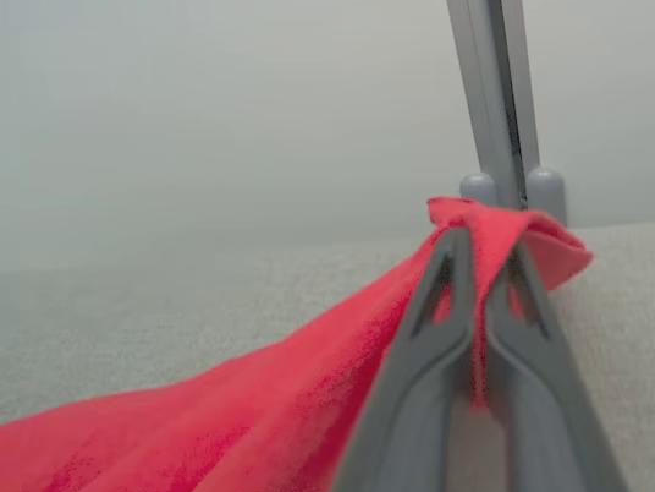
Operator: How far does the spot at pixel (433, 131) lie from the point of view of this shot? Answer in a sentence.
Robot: The estimated depth of the spot at pixel (433, 131) from the camera is 60.4cm.
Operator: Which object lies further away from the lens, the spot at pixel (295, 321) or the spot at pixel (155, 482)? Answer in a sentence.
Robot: Between the spot at pixel (295, 321) and the spot at pixel (155, 482), the greater distance from the camera belongs to the spot at pixel (295, 321).
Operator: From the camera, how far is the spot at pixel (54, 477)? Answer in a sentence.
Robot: The depth at the spot at pixel (54, 477) is 24.8cm.
